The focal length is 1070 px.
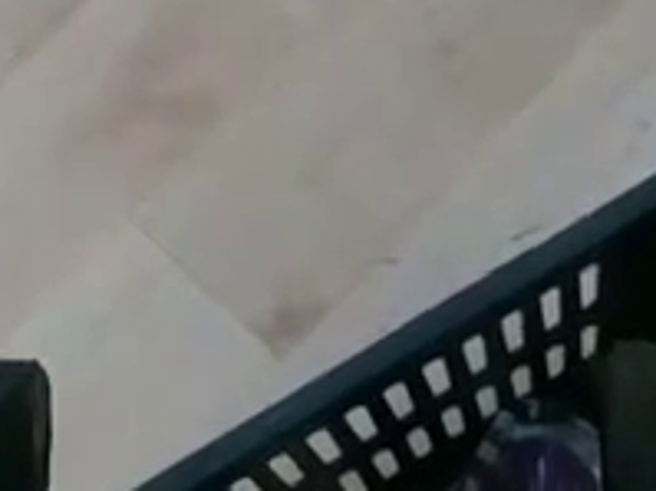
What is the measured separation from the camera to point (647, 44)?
223 mm

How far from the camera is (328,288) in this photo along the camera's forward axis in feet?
0.710

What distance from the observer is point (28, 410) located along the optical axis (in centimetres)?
9.1

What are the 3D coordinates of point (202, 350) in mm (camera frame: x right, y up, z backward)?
(-26, -21, -216)

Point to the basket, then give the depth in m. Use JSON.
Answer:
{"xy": [548, 426], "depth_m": 0.186}

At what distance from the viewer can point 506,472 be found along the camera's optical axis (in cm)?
18.3

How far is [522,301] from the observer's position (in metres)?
0.162

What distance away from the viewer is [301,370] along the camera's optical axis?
0.696 ft

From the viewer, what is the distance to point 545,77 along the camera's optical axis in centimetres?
22.4

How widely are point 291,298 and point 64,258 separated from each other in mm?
50

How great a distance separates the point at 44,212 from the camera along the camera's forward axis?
22.9 centimetres

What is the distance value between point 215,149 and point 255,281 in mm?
31

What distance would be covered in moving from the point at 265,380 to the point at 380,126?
58 millimetres

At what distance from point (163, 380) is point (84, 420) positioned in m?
0.018

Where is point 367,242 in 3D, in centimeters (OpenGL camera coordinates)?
(0.7, 0.1, -21.8)
